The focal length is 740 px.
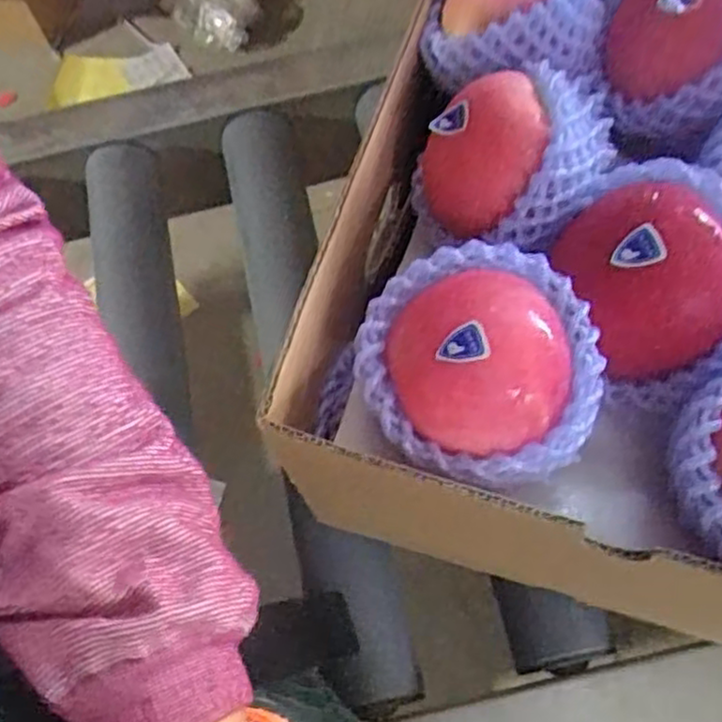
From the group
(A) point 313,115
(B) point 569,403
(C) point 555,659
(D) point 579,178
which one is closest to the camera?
(B) point 569,403

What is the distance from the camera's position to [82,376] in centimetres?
24.7

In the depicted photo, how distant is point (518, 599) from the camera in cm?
43.4

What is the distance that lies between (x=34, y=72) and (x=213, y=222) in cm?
74.0

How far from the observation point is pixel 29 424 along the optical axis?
235mm

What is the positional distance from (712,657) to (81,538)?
0.343m

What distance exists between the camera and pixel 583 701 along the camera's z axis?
40.2cm

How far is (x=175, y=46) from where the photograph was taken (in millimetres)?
1433

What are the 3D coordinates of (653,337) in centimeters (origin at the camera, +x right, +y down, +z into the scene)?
(12.0, -1.0, 30.5)

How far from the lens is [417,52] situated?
400 mm

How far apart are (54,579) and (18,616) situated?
0.019 meters

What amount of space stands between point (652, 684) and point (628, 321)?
0.219m

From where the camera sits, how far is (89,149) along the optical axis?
628 millimetres

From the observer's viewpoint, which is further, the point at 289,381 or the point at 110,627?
the point at 289,381

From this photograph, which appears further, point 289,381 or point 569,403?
point 289,381

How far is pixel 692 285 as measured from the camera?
0.957 feet

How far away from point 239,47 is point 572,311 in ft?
4.259

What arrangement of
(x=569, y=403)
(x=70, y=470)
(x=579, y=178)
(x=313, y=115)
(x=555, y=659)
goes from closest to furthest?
(x=70, y=470) → (x=569, y=403) → (x=579, y=178) → (x=555, y=659) → (x=313, y=115)

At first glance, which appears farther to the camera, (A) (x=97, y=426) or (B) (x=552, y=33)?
(B) (x=552, y=33)

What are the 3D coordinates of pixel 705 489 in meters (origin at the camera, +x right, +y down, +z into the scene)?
(0.129, 0.048, 0.278)

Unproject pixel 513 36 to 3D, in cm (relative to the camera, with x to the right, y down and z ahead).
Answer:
(7.3, -15.7, 35.7)

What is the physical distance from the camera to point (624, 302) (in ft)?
0.992

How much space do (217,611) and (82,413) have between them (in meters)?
0.077
